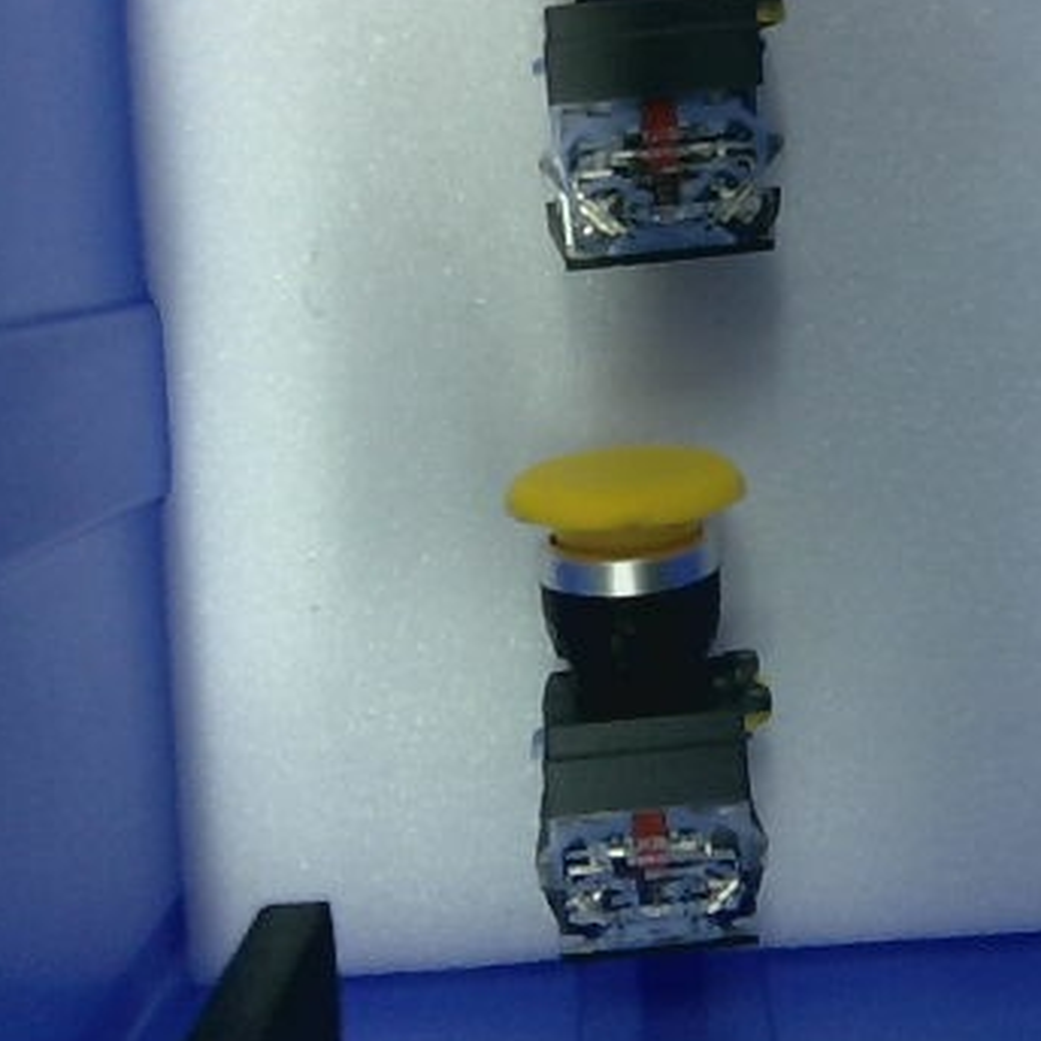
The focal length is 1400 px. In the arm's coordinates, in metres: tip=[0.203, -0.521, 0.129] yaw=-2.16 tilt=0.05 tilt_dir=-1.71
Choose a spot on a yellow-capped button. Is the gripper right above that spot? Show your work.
Yellow-capped button: at (621, 497)
Spot straight below the gripper: (733, 753)
Offset right in the image: about -0.016 m
Offset up in the image: about 0.041 m
Image right, in the arm's axes = (cos(yaw), sin(yaw)) = (cos(-2.16), sin(-2.16)) = (-0.556, -0.831)
Image up, in the arm's axes = (-sin(yaw), cos(yaw)) = (0.831, -0.556)
Move = offset right * image right + offset up * image up = -0.016 * (-0.556, -0.831) + 0.041 * (0.831, -0.556) = (0.043, -0.010) m
New position = tip + move = (0.203, -0.521) + (0.043, -0.010) = (0.246, -0.531) m
Distance to move = sqrt(0.043^2 + (-0.010)^2) = 0.044 m
Lined up (within 0.02 m)? 0.044 >= 0.02, so no
